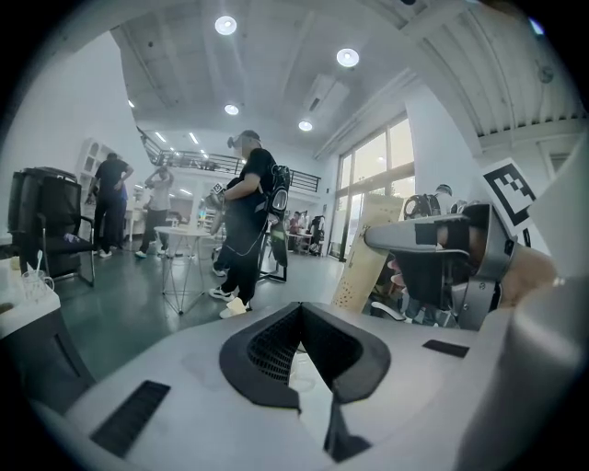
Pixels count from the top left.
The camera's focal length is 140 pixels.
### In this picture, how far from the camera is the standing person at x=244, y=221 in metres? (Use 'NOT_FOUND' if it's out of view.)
Its depth is about 0.94 m.

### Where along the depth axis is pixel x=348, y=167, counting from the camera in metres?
Around 4.88 m.

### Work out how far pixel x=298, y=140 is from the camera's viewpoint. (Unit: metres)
Depth: 5.52 m.

